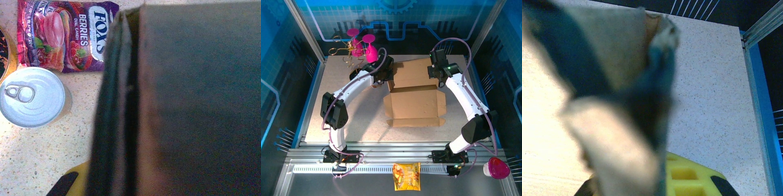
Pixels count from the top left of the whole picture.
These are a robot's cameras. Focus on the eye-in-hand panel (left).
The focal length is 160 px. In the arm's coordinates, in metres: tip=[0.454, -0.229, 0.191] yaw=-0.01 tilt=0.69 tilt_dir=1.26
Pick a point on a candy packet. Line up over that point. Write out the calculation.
Candy packet: at (65, 34)
Spot straight below the gripper: (108, 137)
Offset right in the picture ≈ -0.073 m
Offset up in the picture ≈ 0.155 m
Picture right, in the arm's axes = (cos(yaw), sin(yaw)) = (cos(-0.01), sin(-0.01)) = (1.000, -0.010)
Picture up, in the arm's axes = (-sin(yaw), cos(yaw)) = (0.010, 1.000)
Move = offset right * picture right + offset up * picture up = -0.073 * (1.000, -0.010) + 0.155 * (0.010, 1.000) = (-0.071, 0.156) m
Goal = tip + move = (0.454, -0.229) + (-0.071, 0.156) = (0.383, -0.073) m
Distance to move = sqrt((-0.071)^2 + 0.156^2) = 0.171 m
Lined up before the move (within 0.02 m)? 0.171 >= 0.02, so no
